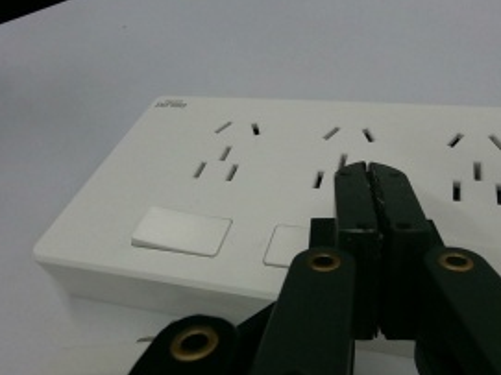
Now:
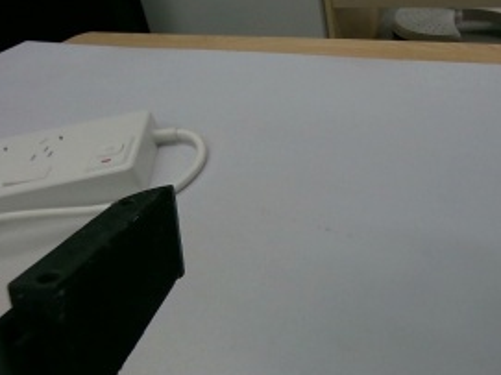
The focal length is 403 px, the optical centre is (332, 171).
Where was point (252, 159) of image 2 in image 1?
out of view
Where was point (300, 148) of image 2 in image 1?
out of view
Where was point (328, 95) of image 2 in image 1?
out of view
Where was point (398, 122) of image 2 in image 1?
out of view
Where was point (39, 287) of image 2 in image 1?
on the gripper
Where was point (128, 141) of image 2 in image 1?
out of view
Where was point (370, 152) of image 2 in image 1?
out of view
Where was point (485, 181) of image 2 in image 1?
out of view
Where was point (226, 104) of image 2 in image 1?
out of view
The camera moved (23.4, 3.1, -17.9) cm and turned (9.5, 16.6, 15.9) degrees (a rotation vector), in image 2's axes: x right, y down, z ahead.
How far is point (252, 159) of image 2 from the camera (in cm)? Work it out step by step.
Match in image 1: out of view, so can't triangulate
Depth ≈ 31.2 cm
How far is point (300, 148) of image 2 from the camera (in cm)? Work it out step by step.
Match in image 1: out of view, so can't triangulate
Depth ≈ 31.5 cm
